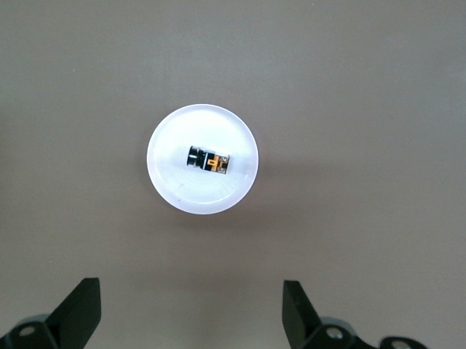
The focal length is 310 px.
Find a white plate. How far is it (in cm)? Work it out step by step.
Position in the image: (197, 193)
Opposite edges: (147, 159), (258, 159)
Apparent size = 258 − 147 = 111 px
Physical size ≈ 18.5 cm
Depth = focal length × physical size ÷ apparent size = 310 × 18.5 ÷ 111 = 51.7 cm
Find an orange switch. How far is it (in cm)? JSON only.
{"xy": [209, 159], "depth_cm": 50.0}
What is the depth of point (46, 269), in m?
0.578
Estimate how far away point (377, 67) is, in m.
0.502
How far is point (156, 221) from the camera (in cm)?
55.8
